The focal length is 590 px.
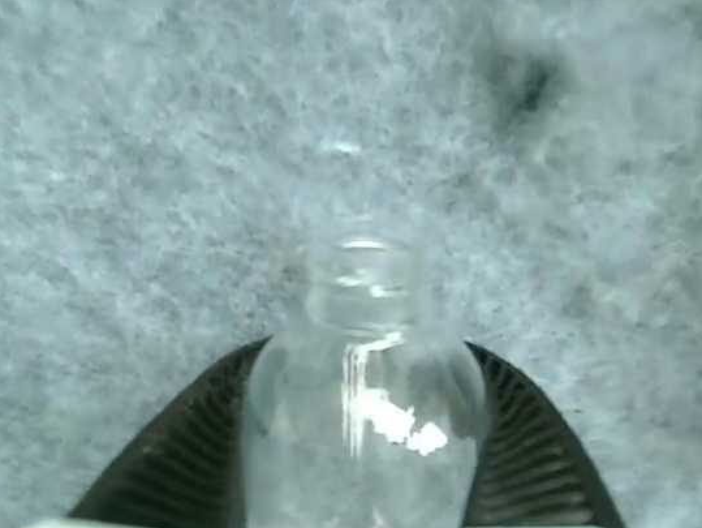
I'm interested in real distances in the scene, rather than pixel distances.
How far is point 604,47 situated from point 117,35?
82 millimetres

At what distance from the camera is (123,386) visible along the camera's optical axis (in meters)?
0.122

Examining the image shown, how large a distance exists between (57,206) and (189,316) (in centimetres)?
3.1

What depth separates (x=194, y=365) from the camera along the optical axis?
120 mm

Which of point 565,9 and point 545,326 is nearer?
point 565,9

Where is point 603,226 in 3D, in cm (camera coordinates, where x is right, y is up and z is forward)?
(4.7, 0.7, 10.8)

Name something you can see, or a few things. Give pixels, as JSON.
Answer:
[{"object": "uncapped bottle", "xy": [358, 436]}]

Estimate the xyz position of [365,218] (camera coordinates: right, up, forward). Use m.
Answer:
(0.003, 0.009, 0.109)

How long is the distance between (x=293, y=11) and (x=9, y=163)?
0.188 ft

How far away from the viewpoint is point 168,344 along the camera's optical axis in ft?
0.389

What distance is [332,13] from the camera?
9.7 centimetres

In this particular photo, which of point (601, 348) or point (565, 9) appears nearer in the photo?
point (565, 9)

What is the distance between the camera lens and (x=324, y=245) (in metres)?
0.109

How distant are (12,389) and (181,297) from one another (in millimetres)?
41

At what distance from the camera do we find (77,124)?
0.104 meters

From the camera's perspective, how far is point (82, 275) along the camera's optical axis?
114mm

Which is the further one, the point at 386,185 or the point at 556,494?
the point at 386,185

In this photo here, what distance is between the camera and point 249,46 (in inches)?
3.91
